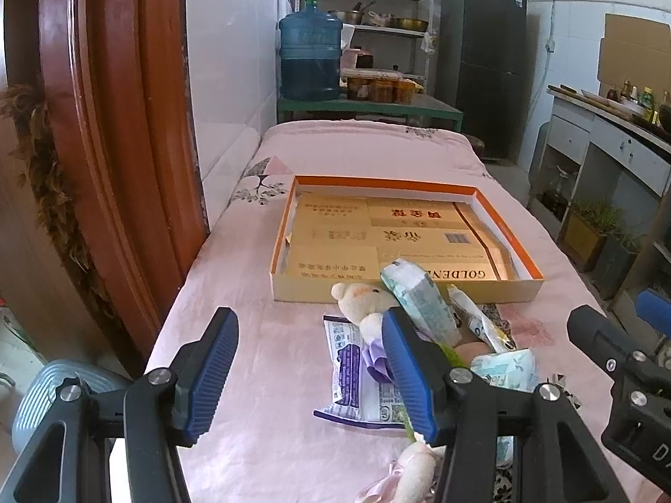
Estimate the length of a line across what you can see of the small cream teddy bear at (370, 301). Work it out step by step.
Real span ≈ 3.7 cm
Edges: (348, 319), (384, 290)
Apparent span = sqrt((384 - 348)^2 + (319 - 290)^2) = 46 px
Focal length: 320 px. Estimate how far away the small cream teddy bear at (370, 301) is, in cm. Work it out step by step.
Depth = focal length * real span / apparent span = 320 * 3.7 / 46 = 25.7 cm
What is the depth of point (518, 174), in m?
2.10
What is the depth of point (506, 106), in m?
2.02
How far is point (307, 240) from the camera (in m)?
0.39
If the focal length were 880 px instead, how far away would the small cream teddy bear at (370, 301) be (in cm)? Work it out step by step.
Depth = focal length * real span / apparent span = 880 * 3.7 / 46 = 70.8 cm
